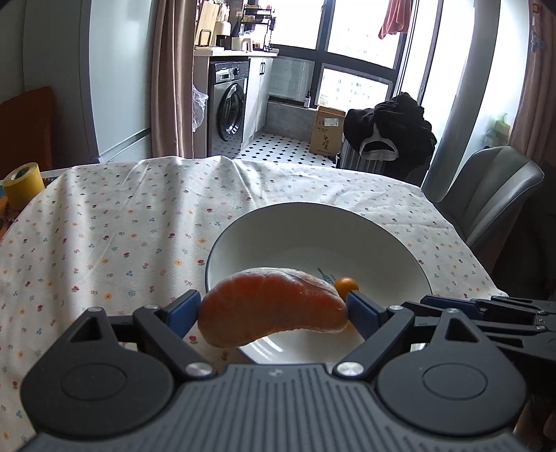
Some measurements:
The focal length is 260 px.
Comparing how far the spot at pixel (226, 413) and the spot at pixel (300, 17) are from the camera, the nearer is the spot at pixel (226, 413).
Seen from the camera, the spot at pixel (280, 74) lies at a depth of 96.1 inches.
The spot at pixel (161, 99) sits 37.3 inches from the camera.
The distance of the spot at pixel (161, 99) from the spot at pixel (226, 413) is about 47.2 inches.
From the lens, the spot at pixel (356, 265) is about 10.6 inches away.
The camera is separated from the spot at pixel (455, 318) by 3.0 inches.
